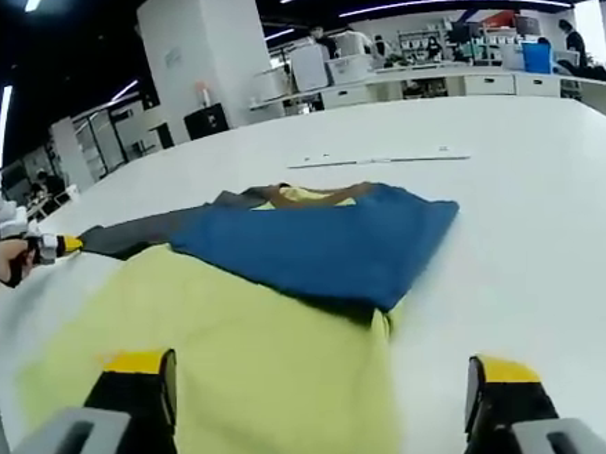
Tell me by how much point [369, 111] is farther from the camera than point [515, 319]. In cm, please.
Answer:
About 67.4 cm.
Tell me by how much point [367, 3] is farther from the camera than point [373, 302]. In cm, please.
Answer:
About 453.4 cm.
Tell me by how much point [442, 151] is farther from the camera than point [195, 402]. In cm, please.
Answer:
About 24.5 cm.
What's the depth to point [287, 148] (cm)?
Answer:
About 62.2 cm.
Point [515, 319] is how far from point [195, 402] (cm)?
Answer:
About 19.6 cm.
what's the real distance point [373, 302] to point [287, 148]
In cm, please.
Answer:
About 51.4 cm.
